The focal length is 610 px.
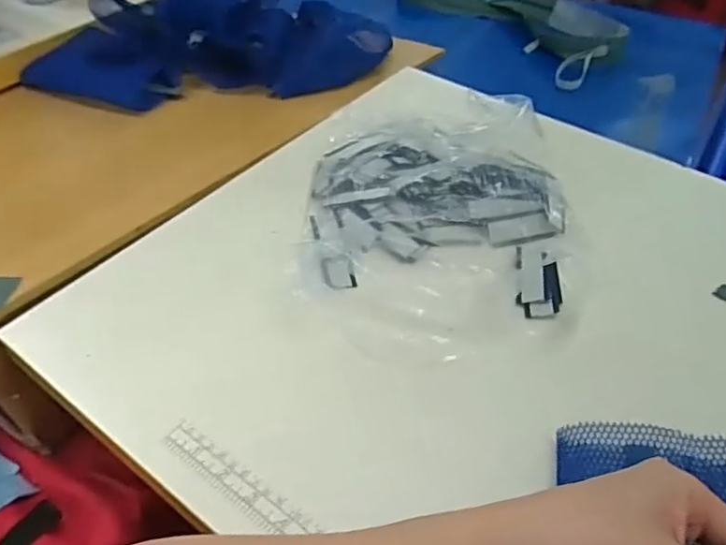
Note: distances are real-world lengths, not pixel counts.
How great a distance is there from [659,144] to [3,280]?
70.7 cm

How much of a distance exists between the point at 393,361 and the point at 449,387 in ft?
0.16

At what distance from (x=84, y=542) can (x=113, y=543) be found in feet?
0.07

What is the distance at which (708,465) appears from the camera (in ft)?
1.15

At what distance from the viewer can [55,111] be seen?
741 millimetres

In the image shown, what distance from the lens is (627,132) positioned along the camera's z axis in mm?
756

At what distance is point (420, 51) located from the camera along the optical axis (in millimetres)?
799

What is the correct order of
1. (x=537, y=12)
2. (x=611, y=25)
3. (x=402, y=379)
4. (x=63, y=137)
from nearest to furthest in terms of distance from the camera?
(x=402, y=379), (x=63, y=137), (x=611, y=25), (x=537, y=12)

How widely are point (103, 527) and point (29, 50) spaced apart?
1.991ft

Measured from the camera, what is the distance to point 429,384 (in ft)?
1.43

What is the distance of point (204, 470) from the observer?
0.39m

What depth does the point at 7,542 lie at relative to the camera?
0.50 meters

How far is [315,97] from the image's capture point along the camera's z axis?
0.72 m

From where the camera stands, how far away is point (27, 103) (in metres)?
0.74

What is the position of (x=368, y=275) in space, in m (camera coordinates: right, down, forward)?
(0.005, 0.003, 0.499)

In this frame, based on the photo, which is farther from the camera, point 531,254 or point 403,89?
point 403,89

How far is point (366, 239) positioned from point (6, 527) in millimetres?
377

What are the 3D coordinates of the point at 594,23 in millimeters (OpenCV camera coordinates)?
(341, -365, 891)

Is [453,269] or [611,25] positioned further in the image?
[611,25]

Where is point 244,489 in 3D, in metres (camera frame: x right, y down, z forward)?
(-0.073, 0.134, 0.382)

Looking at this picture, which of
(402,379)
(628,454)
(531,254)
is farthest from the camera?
(531,254)

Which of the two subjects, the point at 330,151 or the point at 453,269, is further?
the point at 330,151

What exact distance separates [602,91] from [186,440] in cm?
67.6
